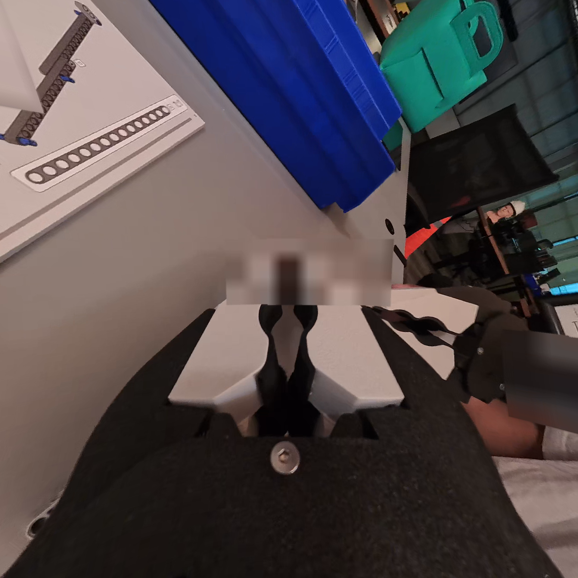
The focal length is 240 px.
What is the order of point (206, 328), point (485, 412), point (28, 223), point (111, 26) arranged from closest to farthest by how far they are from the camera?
point (206, 328) < point (28, 223) < point (111, 26) < point (485, 412)

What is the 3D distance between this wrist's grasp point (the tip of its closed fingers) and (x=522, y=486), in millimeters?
374

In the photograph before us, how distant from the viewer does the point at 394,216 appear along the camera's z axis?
20.74 inches

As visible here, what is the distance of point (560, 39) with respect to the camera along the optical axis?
15.653 feet

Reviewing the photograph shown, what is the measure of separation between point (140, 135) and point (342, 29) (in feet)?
1.11

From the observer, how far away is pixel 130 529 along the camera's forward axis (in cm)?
4.1

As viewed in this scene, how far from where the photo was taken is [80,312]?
125 millimetres

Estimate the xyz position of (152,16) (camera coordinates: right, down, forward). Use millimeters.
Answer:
(-124, -247, 219)

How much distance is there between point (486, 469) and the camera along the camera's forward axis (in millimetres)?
52

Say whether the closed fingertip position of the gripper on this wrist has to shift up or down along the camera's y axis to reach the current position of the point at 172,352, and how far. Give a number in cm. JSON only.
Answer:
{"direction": "down", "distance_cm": 3.5}

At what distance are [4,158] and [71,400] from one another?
12.4 centimetres

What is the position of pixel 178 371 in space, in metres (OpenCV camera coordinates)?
(-0.033, 0.024, 0.071)

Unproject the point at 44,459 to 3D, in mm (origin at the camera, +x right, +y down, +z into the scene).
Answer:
(-104, 73, 103)

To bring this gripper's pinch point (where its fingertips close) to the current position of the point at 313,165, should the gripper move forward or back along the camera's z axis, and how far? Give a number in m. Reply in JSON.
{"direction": "forward", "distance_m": 0.124}

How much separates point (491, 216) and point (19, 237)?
4190 mm

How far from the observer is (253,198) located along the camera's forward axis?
24.0 cm

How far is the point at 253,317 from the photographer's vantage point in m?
0.09

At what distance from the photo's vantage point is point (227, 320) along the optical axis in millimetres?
91

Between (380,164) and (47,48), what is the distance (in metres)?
0.26

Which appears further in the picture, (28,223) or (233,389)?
(28,223)

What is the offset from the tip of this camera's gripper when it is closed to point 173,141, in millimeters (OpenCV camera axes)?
(-91, -102, 39)

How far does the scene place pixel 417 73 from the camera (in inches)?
34.13

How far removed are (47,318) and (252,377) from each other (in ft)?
0.38

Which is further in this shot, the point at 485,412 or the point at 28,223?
the point at 485,412

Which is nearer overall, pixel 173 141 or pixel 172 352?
pixel 172 352

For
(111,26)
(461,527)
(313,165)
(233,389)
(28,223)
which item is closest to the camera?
(461,527)

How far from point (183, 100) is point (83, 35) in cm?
6.6
